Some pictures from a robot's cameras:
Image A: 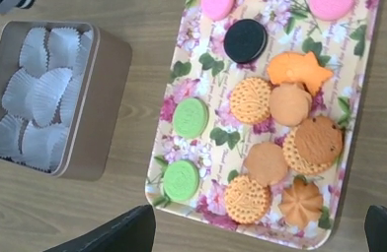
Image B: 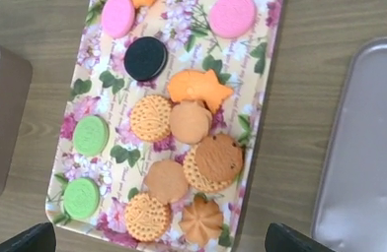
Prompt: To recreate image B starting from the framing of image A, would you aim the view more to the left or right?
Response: Right.

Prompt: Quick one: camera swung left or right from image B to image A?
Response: Left.

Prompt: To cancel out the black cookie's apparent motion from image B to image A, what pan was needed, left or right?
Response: Right.

